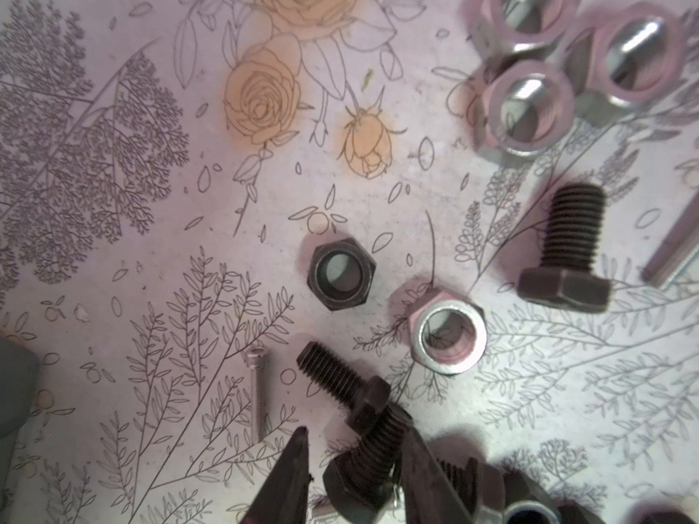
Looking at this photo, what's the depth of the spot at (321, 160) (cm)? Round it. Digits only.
10
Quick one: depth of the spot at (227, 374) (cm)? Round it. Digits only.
11
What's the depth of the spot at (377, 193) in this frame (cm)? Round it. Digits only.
10
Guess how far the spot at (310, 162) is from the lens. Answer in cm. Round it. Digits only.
10
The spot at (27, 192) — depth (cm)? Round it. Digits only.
11
